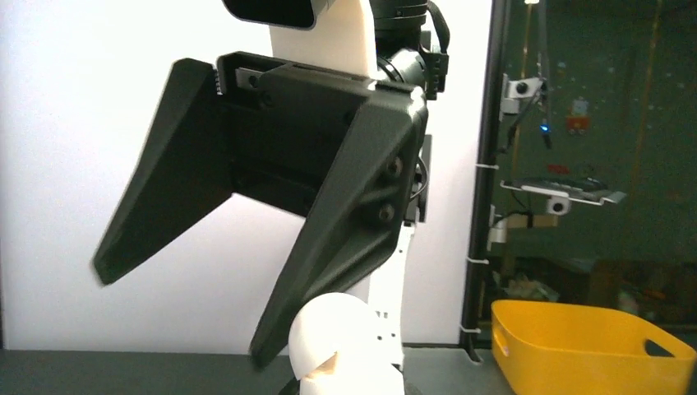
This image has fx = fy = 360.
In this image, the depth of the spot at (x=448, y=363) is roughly 74.2 centimeters.
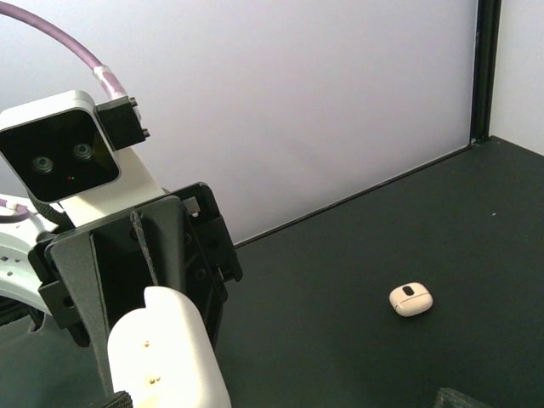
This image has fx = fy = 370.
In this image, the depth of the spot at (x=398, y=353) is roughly 46.6 centimeters.
